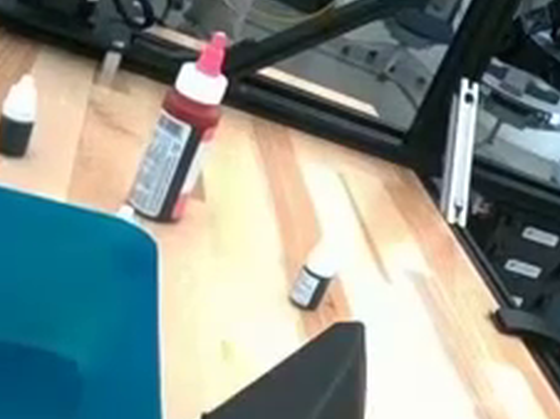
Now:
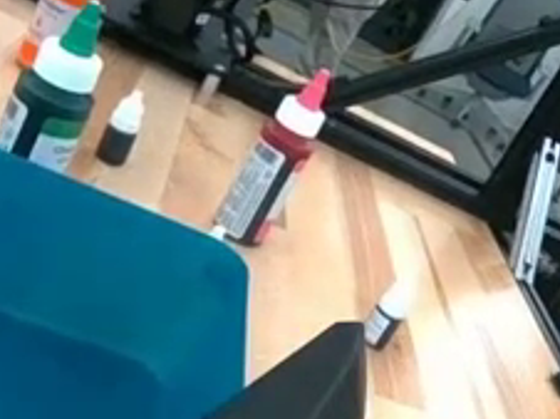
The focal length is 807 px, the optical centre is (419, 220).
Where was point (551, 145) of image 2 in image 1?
[469, 85]
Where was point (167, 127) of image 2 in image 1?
[68, 111]
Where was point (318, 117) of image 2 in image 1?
[220, 82]
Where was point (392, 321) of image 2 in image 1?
[322, 279]
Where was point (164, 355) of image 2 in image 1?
[84, 344]
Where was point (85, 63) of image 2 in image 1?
out of view
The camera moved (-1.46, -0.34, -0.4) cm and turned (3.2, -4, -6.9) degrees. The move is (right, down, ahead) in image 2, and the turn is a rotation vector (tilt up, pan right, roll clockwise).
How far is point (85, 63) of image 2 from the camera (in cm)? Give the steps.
Match in image 1: out of view, so can't triangulate
Depth by eye ≈ 36.6 cm
